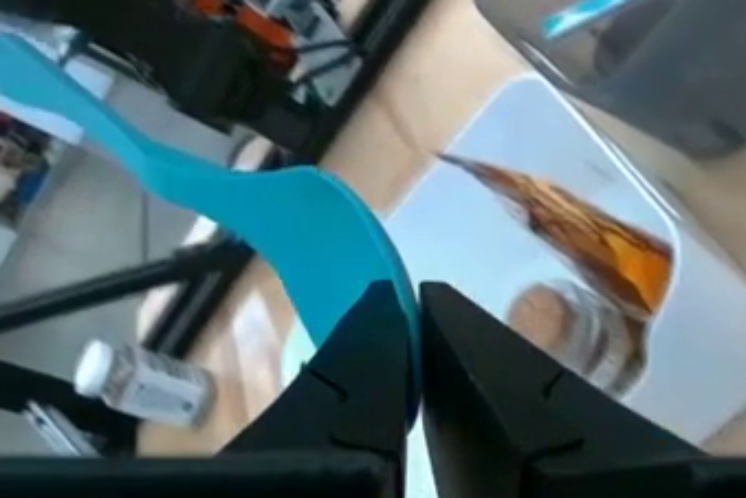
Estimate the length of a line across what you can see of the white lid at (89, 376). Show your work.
True size: about 4.5 cm
Edges: (82, 395), (104, 342)
Apparent size = sqrt((104 - 82)^2 + (395 - 342)^2) = 57 px
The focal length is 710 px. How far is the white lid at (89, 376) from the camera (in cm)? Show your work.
Distance = focal length * true size / apparent size = 710 * 4.5 / 57 = 56.1 cm
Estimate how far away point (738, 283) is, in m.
0.227
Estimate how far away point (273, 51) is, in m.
0.617
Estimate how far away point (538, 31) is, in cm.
36.1
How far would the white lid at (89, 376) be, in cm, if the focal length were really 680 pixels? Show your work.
Distance = focal length * true size / apparent size = 680 * 4.5 / 57 = 53.7 cm
